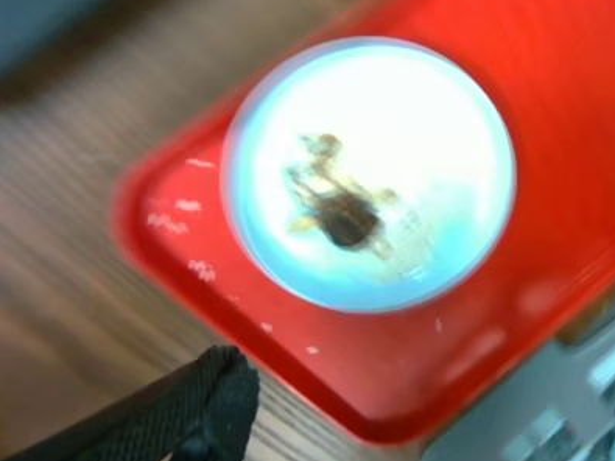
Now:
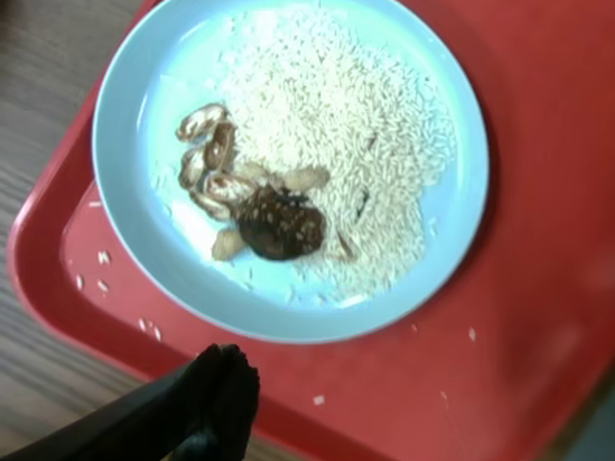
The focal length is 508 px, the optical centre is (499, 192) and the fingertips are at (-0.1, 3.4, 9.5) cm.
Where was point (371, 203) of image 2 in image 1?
[416, 224]
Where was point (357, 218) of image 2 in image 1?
[403, 232]
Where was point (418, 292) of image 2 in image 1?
[423, 292]
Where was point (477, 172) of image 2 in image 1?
[498, 213]
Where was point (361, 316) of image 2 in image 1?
[378, 299]
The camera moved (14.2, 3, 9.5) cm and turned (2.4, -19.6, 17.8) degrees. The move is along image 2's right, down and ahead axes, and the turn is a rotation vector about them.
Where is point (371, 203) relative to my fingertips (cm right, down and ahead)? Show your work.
Match in image 1: (416, 224)
Lens distortion: small
With the camera's turn undone = (416, 224) rotated by (-2.4, 19.6, -17.8) degrees = (606, 242)
Disparity in x = 606 - 371 = 235 px
Pixels from centre = 606 - 499 = 107 px
Depth = (focal length · move right - pixels from centre · move ahead) / disparity = (508 · 14.2 - 107 · 9.5) / 235 = (7213.6 - 1016.5) / 235 = 6197.1 / 235 = 26.4 cm
Right of the camera = (x - centre x) · depth / focal length = (371 - 499) · 26.4 / 508 = -6.7 cm
Down from the camera = (y - centre y) · depth / focal length = (203 - 192) · 26.4 / 508 = 0.6 cm
Offset = (right, down, depth) - fingertips = (-6.7, 0.6, 26.4) - (-0.1, 3.4, 9.5) = (-6.6, -2.8, 16.9) cm
Is that point where the fingertips would close? no
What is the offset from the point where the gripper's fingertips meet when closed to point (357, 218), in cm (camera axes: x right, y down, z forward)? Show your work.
Match in image 1: (403, 232)
Lens distortion: small
With the camera's turn undone = (403, 232) rotated by (-2.4, 19.6, -17.8) degrees = (596, 254)
Disparity in x = 596 - 357 = 239 px
Pixels from centre = 596 - 499 = 97 px
Depth = (focal length · move right - pixels from centre · move ahead) / disparity = (508 · 14.2 - 97 · 9.5) / 239 = (7213.6 - 921.5) / 239 = 6292.1 / 239 = 26.3 cm
Right of the camera = (x - centre x) · depth / focal length = (357 - 499) · 26.3 / 508 = -7.4 cm
Down from the camera = (y - centre y) · depth / focal length = (218 - 192) · 26.3 / 508 = 1.3 cm
Offset = (right, down, depth) - fingertips = (-7.4, 1.3, 26.3) - (-0.1, 3.4, 9.5) = (-7.3, -2.1, 16.8) cm
Is that point where the fingertips would close? no
